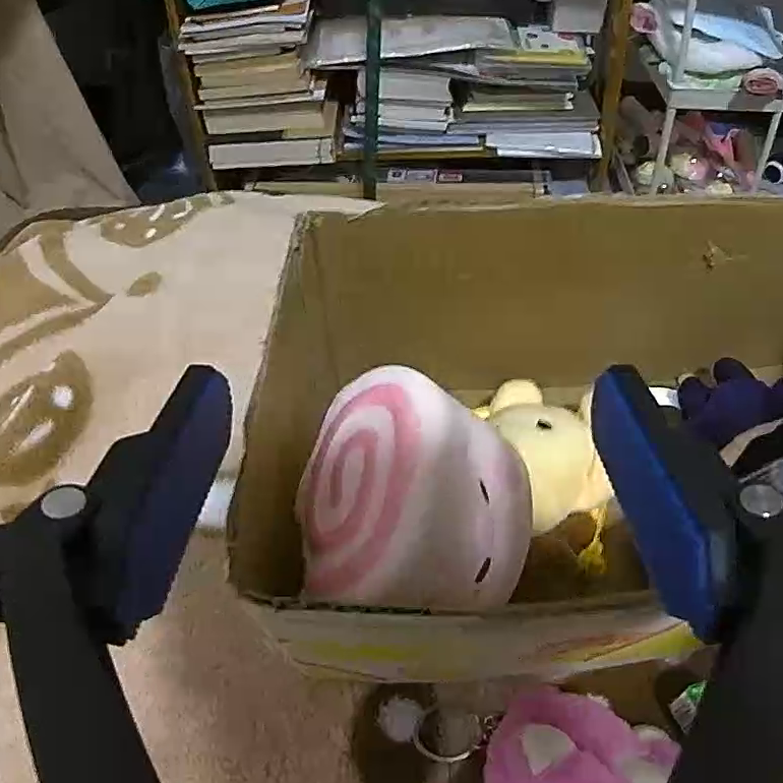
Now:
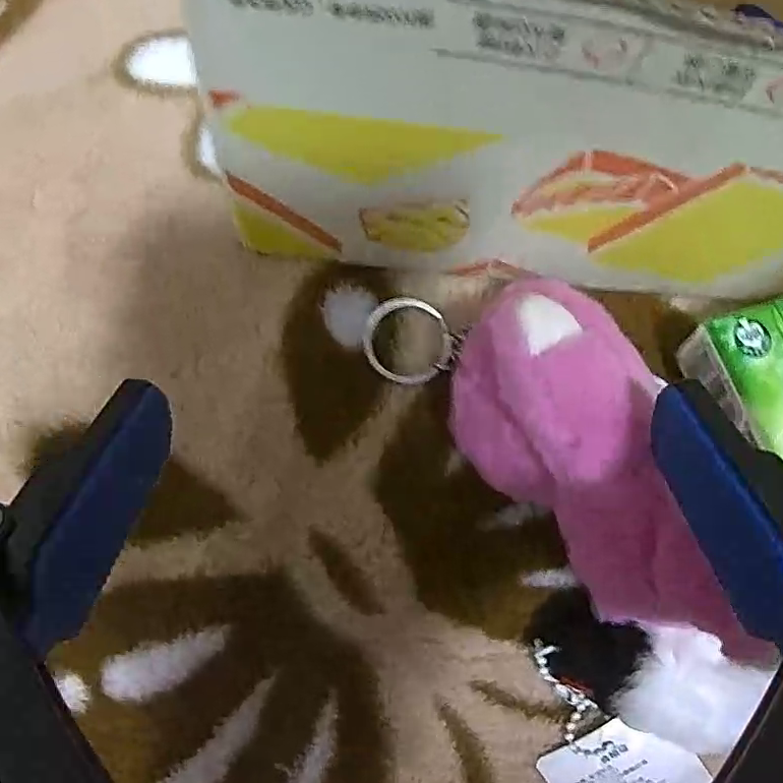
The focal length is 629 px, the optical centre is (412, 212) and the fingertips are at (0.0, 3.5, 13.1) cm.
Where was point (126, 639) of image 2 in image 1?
out of view
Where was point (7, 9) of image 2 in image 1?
[55, 429]
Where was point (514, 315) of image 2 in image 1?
[518, 743]
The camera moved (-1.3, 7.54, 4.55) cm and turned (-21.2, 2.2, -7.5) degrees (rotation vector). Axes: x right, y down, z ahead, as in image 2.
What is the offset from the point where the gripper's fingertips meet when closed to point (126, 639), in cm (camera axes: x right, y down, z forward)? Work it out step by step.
Match in image 1: out of view, so can't triangulate
Estimated depth ≈ 12.5 cm
Right of the camera ≈ -7.6 cm
Down from the camera ≈ 11.3 cm
From the fingertips = (right, down, depth) - fingertips = (-7.6, 11.3, 12.5) - (0.0, 3.5, 13.1) = (-7.6, 7.8, -0.6) cm
Would the fingertips close on that exact spot? no
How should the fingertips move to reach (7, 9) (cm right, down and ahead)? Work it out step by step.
Match in image 1: (55, 429)
Lens distortion: too large to triangulate
Estimated depth ≈ 23.2 cm
Right of the camera ≈ -18.4 cm
Down from the camera ≈ -9.3 cm
From the fingertips = (right, down, depth) - fingertips = (-18.4, -9.3, 23.2) - (0.0, 3.5, 13.1) = (-18.4, -12.8, 10.1) cm
Would the fingertips close on that exact spot? no
